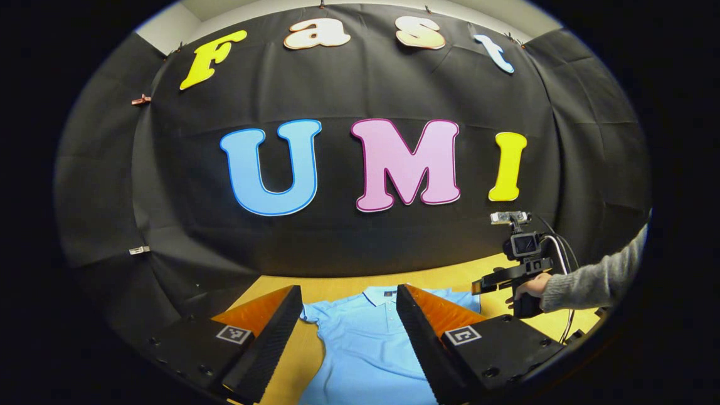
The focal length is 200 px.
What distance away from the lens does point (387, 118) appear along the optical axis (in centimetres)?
57.3

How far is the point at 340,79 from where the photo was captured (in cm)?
54.7

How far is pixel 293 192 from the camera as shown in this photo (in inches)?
23.58

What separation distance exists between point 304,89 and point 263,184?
0.382 meters

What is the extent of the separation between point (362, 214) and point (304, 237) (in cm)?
21.7

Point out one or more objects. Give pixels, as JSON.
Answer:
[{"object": "shirt", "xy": [364, 350]}, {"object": "grey sleeve", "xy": [590, 278]}]

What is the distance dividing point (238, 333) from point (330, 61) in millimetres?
791

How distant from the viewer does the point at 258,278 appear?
737mm

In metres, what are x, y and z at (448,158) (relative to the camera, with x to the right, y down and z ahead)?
(0.298, -0.163, 0.611)

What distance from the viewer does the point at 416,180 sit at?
619 millimetres

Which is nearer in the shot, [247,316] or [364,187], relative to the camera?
[247,316]

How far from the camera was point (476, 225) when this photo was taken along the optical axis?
681 millimetres

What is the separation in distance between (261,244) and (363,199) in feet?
1.373

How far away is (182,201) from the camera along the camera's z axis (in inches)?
21.99

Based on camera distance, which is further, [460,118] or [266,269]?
[266,269]

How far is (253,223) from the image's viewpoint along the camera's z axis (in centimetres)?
61.7

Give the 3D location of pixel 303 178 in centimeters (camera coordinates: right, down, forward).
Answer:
(-17.2, -8.4, 59.3)

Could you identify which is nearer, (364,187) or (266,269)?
(364,187)
